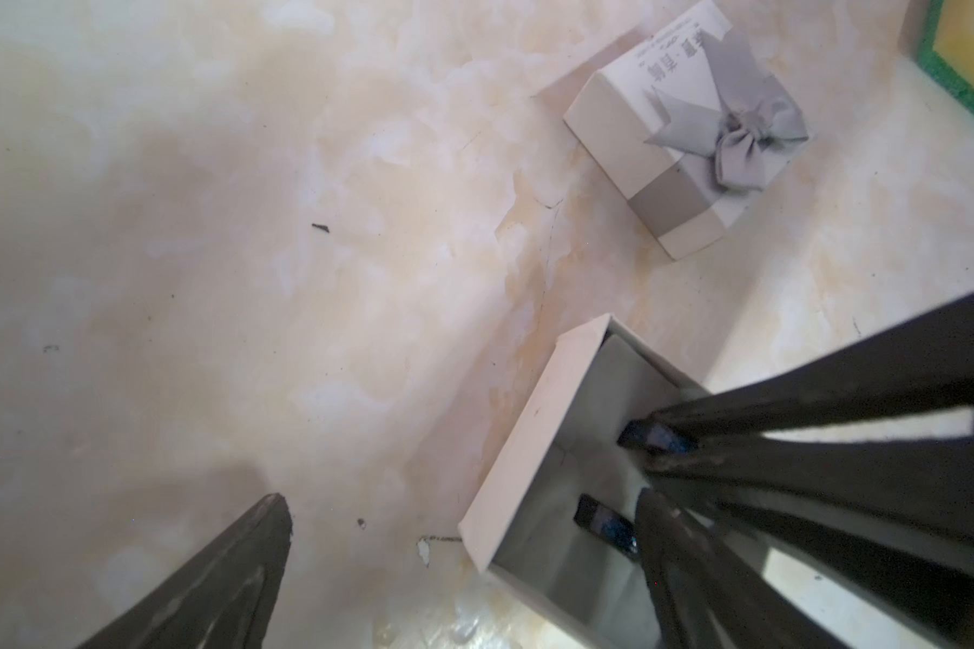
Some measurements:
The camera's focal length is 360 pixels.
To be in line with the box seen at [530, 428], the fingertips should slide 2.2 cm right.
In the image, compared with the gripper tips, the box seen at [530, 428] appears higher.
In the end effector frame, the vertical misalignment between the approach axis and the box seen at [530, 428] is 0.6 cm up.
